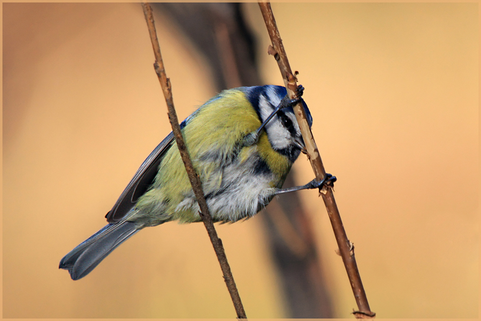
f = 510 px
Q: Which lies at the greater depth: the spot at x=218, y=7 or the spot at x=119, y=226? Reply in plain English.
A: Checking the spot at x=218, y=7 against the spot at x=119, y=226, the farther from the camera turns out to be the spot at x=119, y=226.
Q: Checking: how far is the blue tit at x=222, y=163 from the spot at x=218, y=71? Reply in plain English.
A: The distance separating the blue tit at x=222, y=163 and the spot at x=218, y=71 is roughly 3.3 centimetres.
Q: For this image, is the blue tit at x=222, y=163 less than 8 centimetres away from the camera?
A: no
Q: If I'm looking through this camera, how far away is the spot at x=218, y=71? Reply in plain English.
A: Along the camera's viewing axis, the spot at x=218, y=71 is 17.0 centimetres out.
Q: What's the camera's distance to the spot at x=181, y=22? Reply in plain English.
A: The spot at x=181, y=22 sits 16.5 centimetres from the camera.
Q: Find the real distance, not the image one, between the spot at x=119, y=226 and the spot at x=218, y=7. Reply in plain English.
A: Taking depth into account, the spot at x=119, y=226 and the spot at x=218, y=7 are 9.7 centimetres apart.
